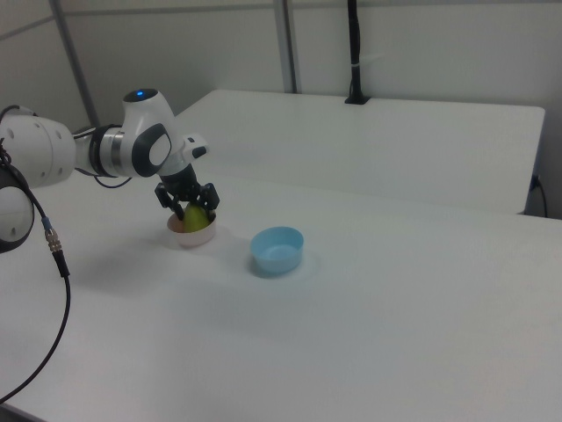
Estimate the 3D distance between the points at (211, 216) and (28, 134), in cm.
55.4
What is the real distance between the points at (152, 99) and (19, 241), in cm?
44.6
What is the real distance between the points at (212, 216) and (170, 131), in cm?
25.4
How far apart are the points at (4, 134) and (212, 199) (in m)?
0.538
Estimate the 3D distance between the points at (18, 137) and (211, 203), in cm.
52.6
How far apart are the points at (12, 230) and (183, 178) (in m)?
0.531
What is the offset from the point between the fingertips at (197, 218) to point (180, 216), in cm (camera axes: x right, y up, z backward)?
-4.0, 0.4, 0.0
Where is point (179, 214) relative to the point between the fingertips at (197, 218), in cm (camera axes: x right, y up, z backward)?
-4.2, 1.1, 0.4
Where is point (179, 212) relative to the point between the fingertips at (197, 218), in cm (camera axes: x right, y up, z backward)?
-4.2, 1.5, 0.4
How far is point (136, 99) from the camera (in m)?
1.034
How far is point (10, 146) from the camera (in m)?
0.730
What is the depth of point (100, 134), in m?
1.035
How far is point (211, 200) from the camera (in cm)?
121.3
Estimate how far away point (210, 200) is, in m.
1.213
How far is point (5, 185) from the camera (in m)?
0.658
